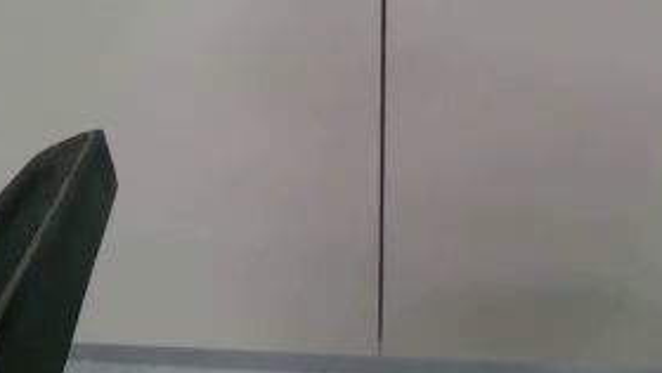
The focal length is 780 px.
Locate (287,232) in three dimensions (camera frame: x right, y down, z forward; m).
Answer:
(-0.036, 0.038, 0.643)

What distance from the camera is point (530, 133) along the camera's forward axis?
55.3cm

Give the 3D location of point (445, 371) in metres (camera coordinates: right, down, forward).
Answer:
(0.134, 0.215, 0.890)

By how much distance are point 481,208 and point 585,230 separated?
0.090 metres

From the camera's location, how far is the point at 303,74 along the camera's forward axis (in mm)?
527

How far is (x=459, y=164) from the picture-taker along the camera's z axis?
22.74 inches

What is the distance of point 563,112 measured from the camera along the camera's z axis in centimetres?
53.7

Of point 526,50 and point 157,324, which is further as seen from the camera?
point 157,324

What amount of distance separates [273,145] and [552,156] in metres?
0.207

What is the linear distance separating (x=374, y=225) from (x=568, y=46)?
0.218 meters

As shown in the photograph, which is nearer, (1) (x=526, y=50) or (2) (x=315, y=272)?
(1) (x=526, y=50)

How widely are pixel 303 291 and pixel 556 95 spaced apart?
0.296 meters

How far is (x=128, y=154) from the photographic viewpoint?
1.931 ft

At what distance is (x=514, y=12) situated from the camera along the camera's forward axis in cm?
48.3

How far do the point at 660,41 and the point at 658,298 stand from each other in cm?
28.5

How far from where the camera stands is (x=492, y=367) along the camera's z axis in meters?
0.880

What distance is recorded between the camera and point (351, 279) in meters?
0.687

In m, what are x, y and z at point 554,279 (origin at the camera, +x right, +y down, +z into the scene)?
(0.197, 0.082, 0.671)

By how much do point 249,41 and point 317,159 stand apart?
0.375 feet

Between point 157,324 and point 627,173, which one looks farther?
point 157,324

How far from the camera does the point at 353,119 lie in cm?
55.3
